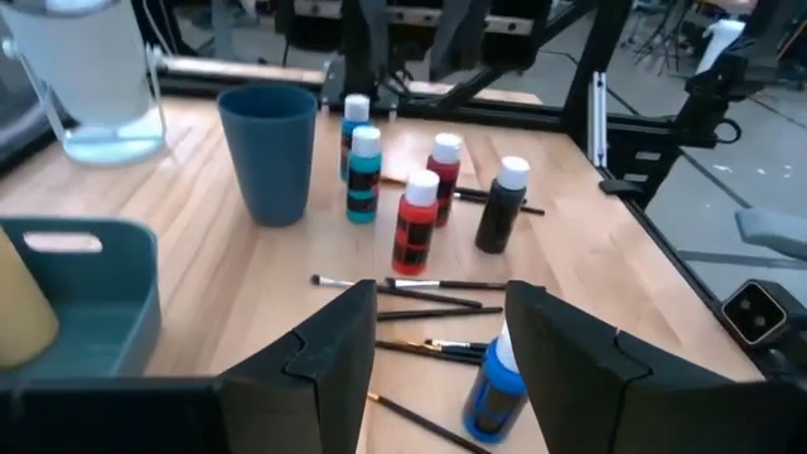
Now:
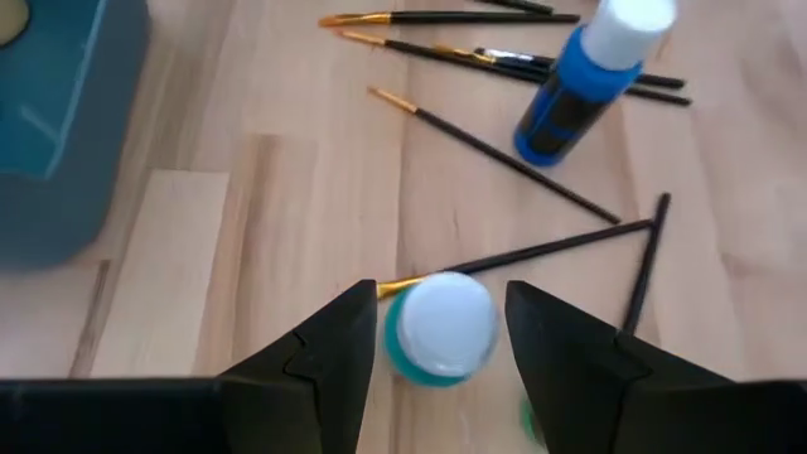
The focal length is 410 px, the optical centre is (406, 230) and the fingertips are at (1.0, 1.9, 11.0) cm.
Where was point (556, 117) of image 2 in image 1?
[490, 406]
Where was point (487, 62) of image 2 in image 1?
[435, 351]
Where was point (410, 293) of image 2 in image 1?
out of view
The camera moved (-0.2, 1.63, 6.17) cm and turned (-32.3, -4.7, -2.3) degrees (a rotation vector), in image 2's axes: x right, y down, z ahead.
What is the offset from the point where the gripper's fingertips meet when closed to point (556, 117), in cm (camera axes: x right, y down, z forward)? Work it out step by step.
Same point in image 1: (490, 406)
Lens distortion: small
Without the rotation = (490, 406) rotated by (32.3, 4.7, 2.3) degrees = (517, 169)
Disparity in y = 169 - 117 = 52 px
Pixels from centre = 169 - 230 = -61 px
Depth = (focal length * move down - pixels from centre * move ahead) / disparity = (410 * 1.63 - (-61) * 6.17) / 52 = (668.3 - (-376.37)) / 52 = 1044.67 / 52 = 20.1 cm
Right of the camera = (x - centre x) * depth / focal length = (556 - 406) * 20.1 / 410 = 7.4 cm
Down from the camera = (y - centre y) * depth / focal length = (117 - 230) * 20.1 / 410 = -5.5 cm
Offset = (right, down, depth) - fingertips = (7.4, -5.5, 20.1) - (1.0, 1.9, 11.0) = (6.4, -7.4, 9.1) cm
Would the fingertips close on that exact spot? no
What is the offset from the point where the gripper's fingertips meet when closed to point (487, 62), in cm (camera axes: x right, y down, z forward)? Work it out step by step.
Same point in image 1: (435, 351)
Lens distortion: small
Without the rotation = (435, 351) rotated by (32.3, 4.7, 2.3) degrees = (470, 115)
Disparity in y = 115 - 62 = 53 px
Pixels from centre = 115 - 230 = -115 px
Depth = (focal length * move down - pixels from centre * move ahead) / disparity = (410 * 1.63 - (-115) * 6.17) / 53 = (668.3 - (-709.55)) / 53 = 1377.85 / 53 = 26.0 cm
Right of the camera ≈ 5.1 cm
Down from the camera ≈ -10.8 cm
Offset = (right, down, depth) - fingertips = (5.1, -10.8, 26.0) - (1.0, 1.9, 11.0) = (4.1, -12.7, 15.0) cm
Would the fingertips close on that exact spot? no
